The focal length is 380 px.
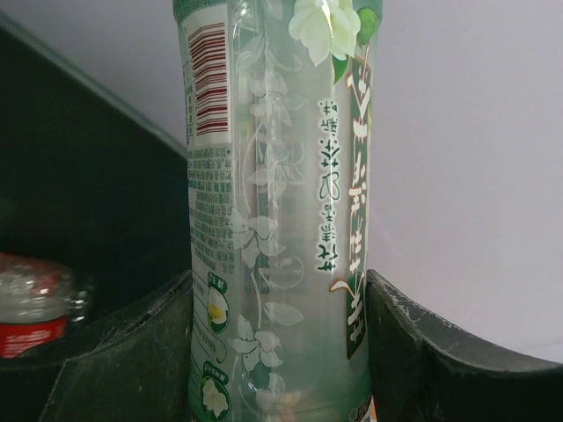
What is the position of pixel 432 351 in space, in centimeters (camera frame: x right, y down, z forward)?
(2.9, 2.7, 7.1)

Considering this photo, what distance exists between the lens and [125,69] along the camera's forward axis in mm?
287

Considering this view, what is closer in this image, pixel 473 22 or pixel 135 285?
pixel 473 22

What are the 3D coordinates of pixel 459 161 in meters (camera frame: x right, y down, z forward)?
(0.176, -0.049, 0.365)

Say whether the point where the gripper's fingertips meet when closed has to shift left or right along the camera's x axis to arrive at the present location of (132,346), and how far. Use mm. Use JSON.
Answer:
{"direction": "left", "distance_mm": 33}

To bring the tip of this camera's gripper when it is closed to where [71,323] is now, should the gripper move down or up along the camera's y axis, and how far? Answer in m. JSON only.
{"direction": "down", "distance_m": 0.072}

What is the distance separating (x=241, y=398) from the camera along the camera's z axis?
106 millimetres

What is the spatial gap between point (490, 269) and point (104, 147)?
52.1cm

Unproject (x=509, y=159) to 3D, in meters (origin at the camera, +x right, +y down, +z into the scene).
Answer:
(0.227, -0.051, 0.363)

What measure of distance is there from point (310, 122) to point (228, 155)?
0.023 m

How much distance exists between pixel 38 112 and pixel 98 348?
233 millimetres

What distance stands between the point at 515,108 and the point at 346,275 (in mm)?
300

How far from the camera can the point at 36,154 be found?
281mm

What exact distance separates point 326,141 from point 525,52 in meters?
0.271

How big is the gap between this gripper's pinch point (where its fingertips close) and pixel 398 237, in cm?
34.7

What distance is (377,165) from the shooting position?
1.212 feet

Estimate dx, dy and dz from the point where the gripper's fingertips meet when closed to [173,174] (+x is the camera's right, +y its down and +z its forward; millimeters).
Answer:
(-86, -54, 159)

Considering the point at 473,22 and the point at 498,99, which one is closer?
the point at 473,22

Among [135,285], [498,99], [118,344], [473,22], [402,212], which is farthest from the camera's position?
[402,212]

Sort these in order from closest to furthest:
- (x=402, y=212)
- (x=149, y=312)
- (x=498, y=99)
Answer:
(x=149, y=312)
(x=498, y=99)
(x=402, y=212)

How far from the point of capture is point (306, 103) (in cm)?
10.1

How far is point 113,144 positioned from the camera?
27.9cm

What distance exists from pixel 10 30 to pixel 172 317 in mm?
198

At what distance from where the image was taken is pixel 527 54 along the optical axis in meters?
0.281

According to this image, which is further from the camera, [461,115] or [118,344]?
[461,115]

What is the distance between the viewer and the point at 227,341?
10.6 centimetres

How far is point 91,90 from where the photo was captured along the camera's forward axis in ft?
0.795
